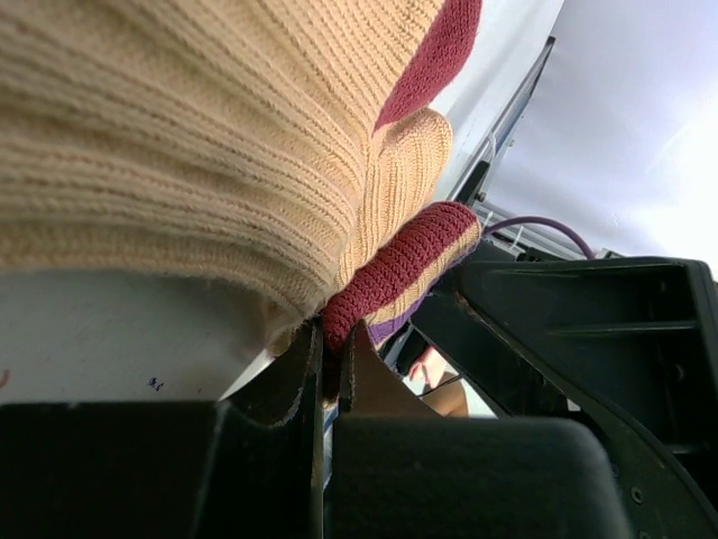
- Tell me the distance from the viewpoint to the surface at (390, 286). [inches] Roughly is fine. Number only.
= 6
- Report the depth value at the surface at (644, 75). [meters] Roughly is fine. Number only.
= 0.46
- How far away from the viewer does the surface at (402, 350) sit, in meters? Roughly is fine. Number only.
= 0.75
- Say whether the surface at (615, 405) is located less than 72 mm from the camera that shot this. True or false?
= False.
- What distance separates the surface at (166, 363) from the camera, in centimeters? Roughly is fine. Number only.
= 9
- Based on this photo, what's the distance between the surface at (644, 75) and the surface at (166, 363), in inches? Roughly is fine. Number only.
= 22
